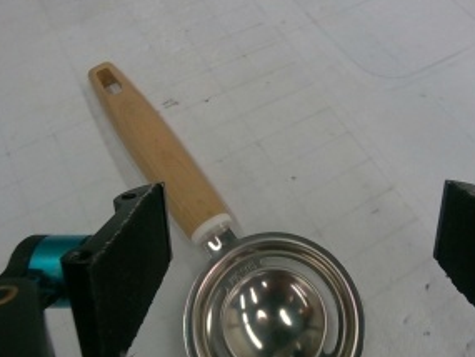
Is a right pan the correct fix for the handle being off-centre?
no
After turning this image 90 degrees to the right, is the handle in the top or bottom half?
top
